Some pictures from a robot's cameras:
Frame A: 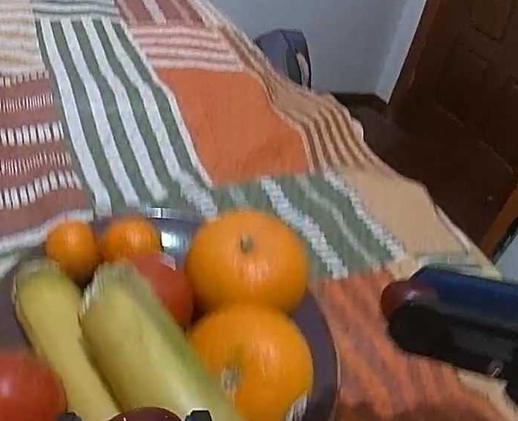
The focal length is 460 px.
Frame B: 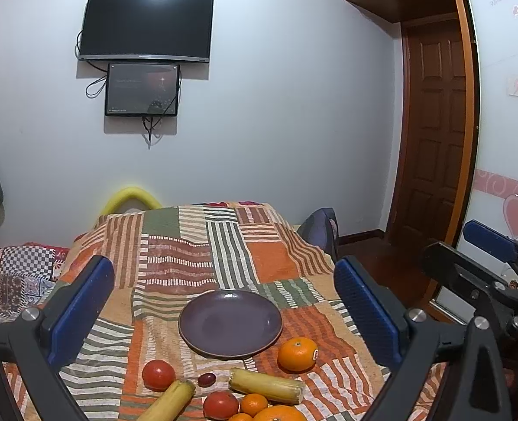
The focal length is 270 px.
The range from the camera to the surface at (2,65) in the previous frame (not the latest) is 381 millimetres.
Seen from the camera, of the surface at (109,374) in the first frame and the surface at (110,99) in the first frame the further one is the surface at (110,99) in the first frame.
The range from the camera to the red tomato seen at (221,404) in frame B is 273 millimetres.
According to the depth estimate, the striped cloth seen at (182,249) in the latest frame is 691 millimetres from the camera.
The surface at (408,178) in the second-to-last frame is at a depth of 1892 millimetres.
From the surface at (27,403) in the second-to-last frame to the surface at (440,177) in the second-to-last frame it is 2095 millimetres.
